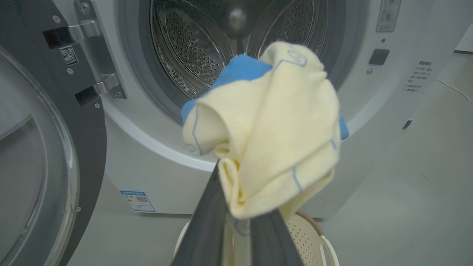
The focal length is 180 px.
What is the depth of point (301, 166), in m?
0.07
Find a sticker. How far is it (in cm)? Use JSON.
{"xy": [68, 53], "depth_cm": 20.2}
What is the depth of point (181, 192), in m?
0.46
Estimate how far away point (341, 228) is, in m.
0.52
